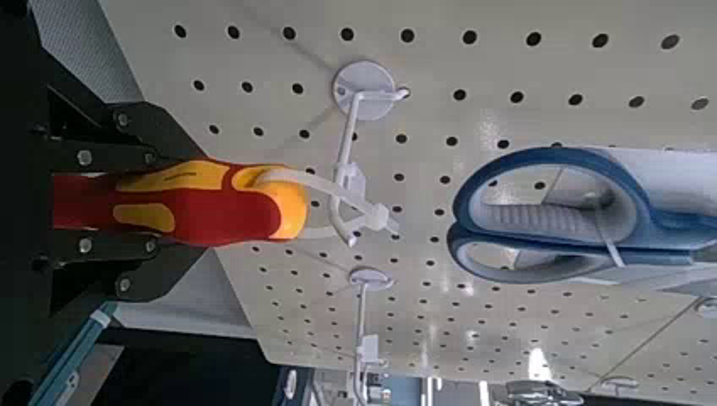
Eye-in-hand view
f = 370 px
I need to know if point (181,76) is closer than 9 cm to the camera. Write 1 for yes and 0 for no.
0
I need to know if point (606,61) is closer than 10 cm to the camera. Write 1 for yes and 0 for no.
0
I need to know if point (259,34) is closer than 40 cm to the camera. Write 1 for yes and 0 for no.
1
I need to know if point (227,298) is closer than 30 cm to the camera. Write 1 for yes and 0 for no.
0
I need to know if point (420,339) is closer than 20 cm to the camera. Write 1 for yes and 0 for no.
0
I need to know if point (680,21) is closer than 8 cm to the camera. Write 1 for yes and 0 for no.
0
